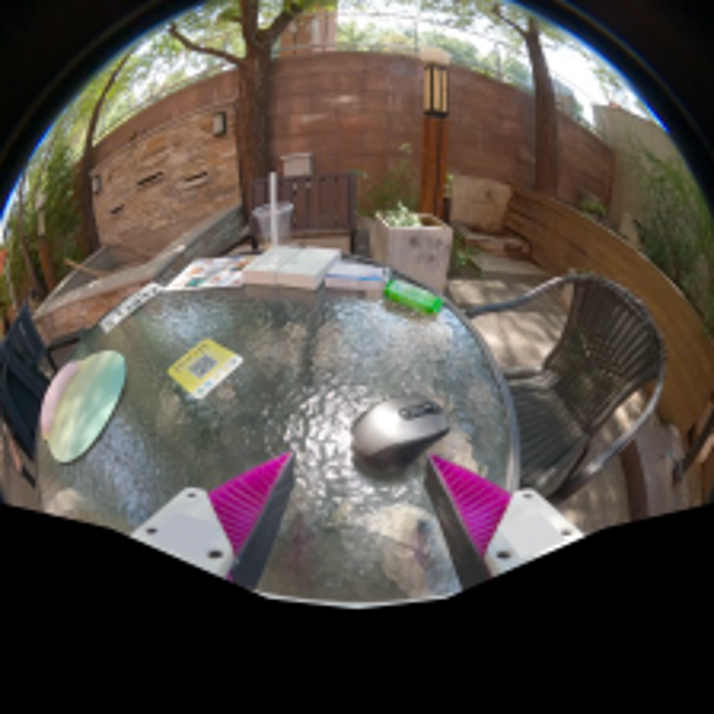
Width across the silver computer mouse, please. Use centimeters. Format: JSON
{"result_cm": 5.2}

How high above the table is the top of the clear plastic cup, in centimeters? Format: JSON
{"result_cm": 11.1}

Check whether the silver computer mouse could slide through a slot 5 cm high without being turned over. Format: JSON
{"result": true}

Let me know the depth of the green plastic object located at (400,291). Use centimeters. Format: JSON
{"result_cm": 42.1}

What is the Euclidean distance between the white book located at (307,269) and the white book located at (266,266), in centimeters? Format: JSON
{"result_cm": 8.3}

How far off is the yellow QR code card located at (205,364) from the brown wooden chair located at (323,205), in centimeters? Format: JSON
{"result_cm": 100.1}

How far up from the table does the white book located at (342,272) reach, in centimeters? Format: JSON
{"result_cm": 2.0}

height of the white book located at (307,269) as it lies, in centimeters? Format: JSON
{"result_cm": 2.7}

